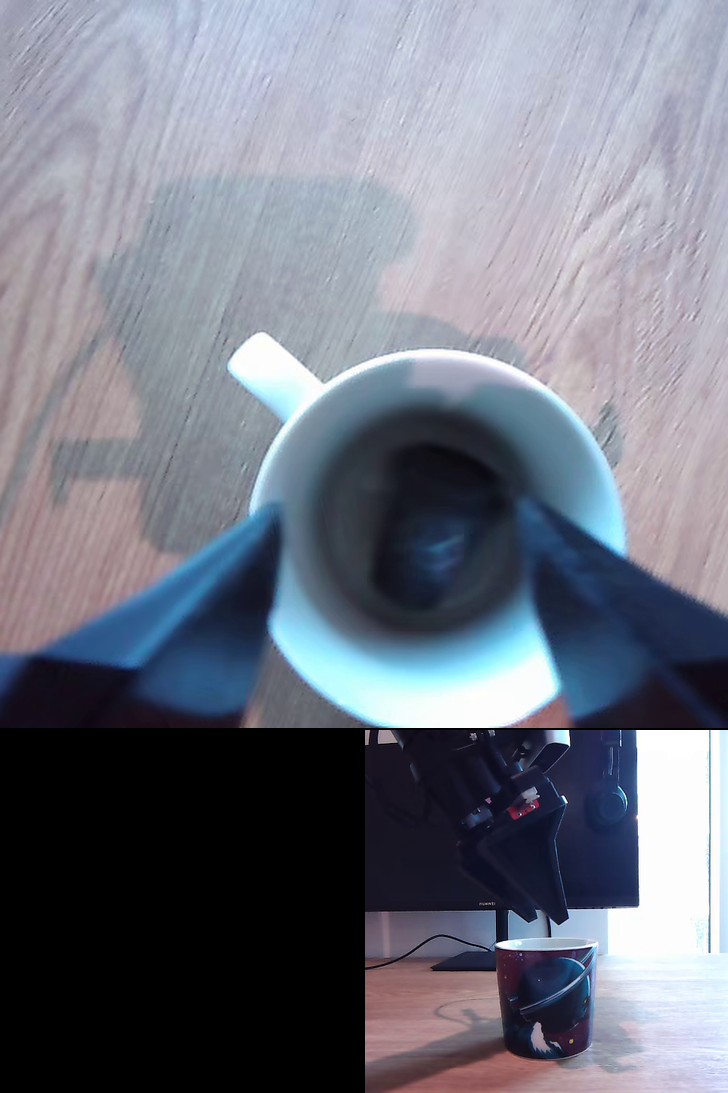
Is the dark grey capsule located at 425,534 located more distant from the camera compared to the point at 212,250? True or false? False
Checking: how far is the point at 458,188 from the dark grey capsule located at 425,534 (m)? No need to be exact. Reply in plain English. Somewhere around 0.12 metres.
Can you tell how far the point at 458,188 is from the camera (m)? No need to be exact. Reply in plain English. It's about 0.25 metres away.
I want to know how far the point at 355,65 is from the camera. Measure in m. No need to be exact. Reply in plain English. The point at 355,65 sits about 0.26 metres away.
how far away is the point at 222,184 from the camera in this shot
Measure in m. No need to be exact. Reply in plain English. Estimated at 0.25 metres.
